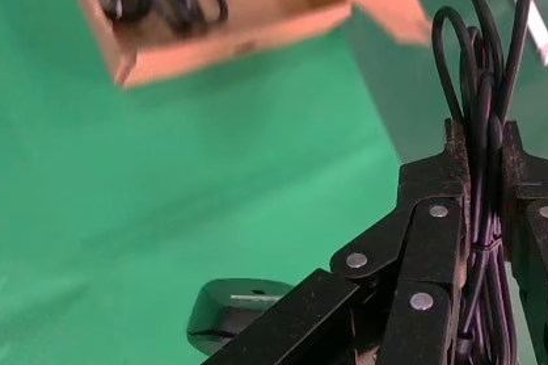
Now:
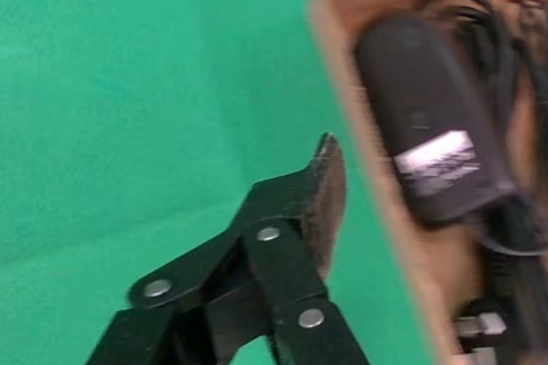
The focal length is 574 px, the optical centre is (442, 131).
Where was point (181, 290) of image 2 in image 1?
on the gripper
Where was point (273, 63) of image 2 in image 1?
out of view
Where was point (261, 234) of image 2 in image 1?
on the gripper
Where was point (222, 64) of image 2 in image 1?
out of view
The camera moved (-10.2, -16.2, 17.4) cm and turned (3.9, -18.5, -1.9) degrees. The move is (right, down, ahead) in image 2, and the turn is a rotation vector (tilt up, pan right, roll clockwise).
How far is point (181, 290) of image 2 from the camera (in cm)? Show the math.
Same point in image 1: it moves with the camera, so can't triangulate
Depth by eye ≈ 9.5 cm
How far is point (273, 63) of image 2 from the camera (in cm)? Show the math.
Same point in image 1: out of view, so can't triangulate
Depth by eye ≈ 28.8 cm
